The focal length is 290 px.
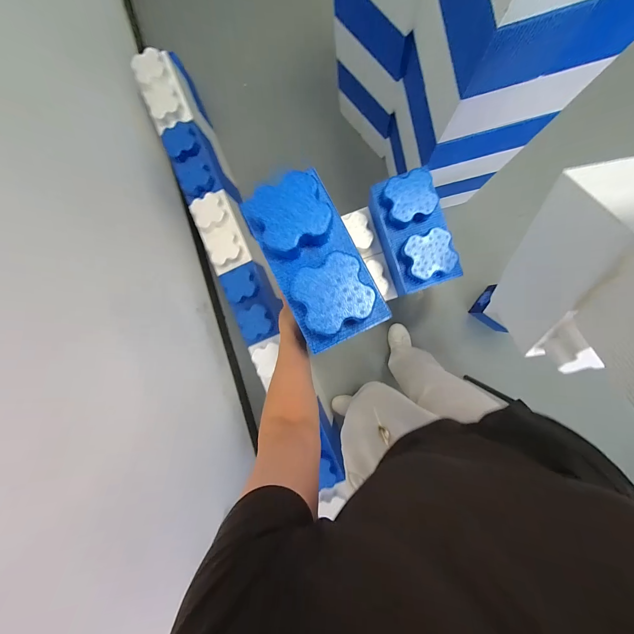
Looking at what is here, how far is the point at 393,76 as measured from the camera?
90.5 cm

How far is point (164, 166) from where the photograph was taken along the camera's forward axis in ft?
4.802

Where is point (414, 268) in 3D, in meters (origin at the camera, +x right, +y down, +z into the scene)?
(0.243, -0.121, 0.719)

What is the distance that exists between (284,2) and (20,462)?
7.098ft

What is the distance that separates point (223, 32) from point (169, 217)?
1.109 metres

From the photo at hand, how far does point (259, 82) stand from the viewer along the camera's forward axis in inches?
68.54

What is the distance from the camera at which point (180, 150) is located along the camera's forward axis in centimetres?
113.3

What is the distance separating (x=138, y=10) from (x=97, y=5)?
0.456 meters

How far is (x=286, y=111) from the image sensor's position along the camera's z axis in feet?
6.073

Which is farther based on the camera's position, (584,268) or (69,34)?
(69,34)

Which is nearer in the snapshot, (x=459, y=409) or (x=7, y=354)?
(x=7, y=354)

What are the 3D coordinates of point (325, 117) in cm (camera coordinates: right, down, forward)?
(5.3, -128.2, 185.7)

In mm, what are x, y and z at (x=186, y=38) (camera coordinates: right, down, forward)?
(-702, -1503, 1560)

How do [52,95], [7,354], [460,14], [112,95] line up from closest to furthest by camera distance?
[7,354] < [460,14] < [52,95] < [112,95]

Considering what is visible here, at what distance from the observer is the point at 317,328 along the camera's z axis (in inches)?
17.51

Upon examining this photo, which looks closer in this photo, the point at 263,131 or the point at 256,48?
the point at 256,48

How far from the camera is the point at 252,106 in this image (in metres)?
1.781

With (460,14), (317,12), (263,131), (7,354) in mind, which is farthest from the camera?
(263,131)

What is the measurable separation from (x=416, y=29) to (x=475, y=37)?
0.334 m

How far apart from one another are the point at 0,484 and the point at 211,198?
3.229ft

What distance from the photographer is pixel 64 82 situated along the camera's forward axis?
41.51 inches

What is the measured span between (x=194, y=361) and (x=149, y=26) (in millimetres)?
1770

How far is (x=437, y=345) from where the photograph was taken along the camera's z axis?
141.7cm
